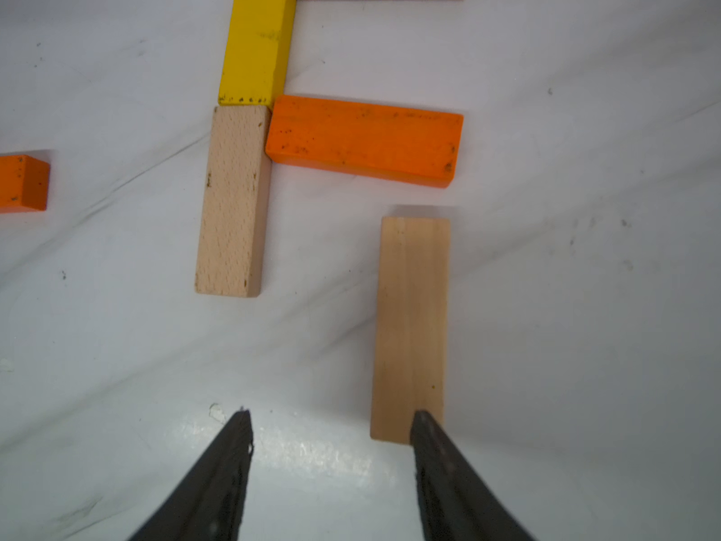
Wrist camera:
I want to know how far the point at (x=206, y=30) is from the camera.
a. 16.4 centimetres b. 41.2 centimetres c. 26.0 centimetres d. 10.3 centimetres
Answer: a
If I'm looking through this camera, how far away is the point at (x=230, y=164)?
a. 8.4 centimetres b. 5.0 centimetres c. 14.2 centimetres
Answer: c
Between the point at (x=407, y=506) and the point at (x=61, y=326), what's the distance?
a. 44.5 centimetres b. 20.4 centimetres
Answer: b
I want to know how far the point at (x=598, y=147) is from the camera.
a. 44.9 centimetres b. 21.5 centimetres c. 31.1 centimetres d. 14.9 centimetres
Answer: d
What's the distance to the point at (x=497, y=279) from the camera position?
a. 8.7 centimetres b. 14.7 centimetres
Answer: b
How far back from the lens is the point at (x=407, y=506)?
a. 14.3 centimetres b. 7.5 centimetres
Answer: a
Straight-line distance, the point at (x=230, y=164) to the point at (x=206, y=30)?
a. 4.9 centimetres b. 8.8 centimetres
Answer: b
